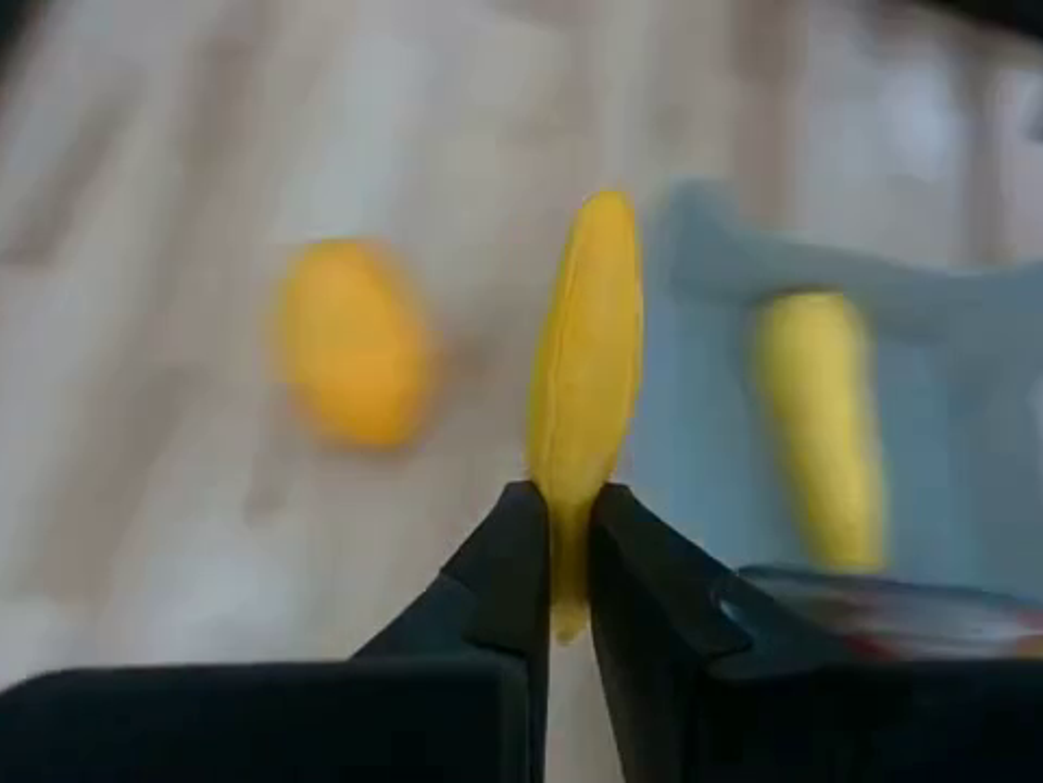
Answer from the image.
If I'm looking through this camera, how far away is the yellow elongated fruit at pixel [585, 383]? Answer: 10.3 cm.
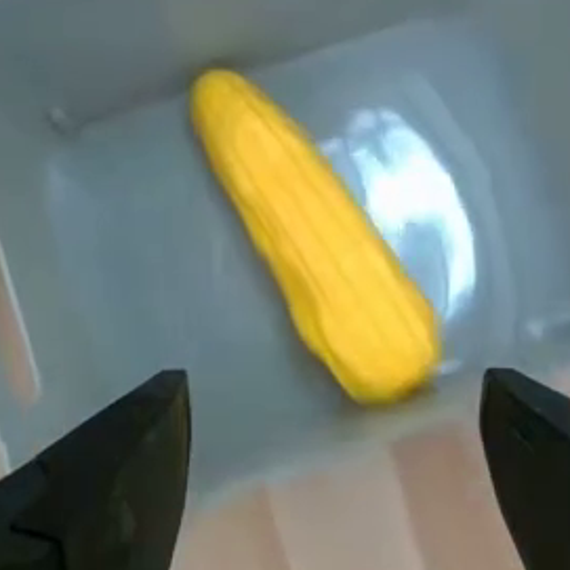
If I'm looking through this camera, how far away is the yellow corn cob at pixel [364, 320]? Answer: 20.2 cm.
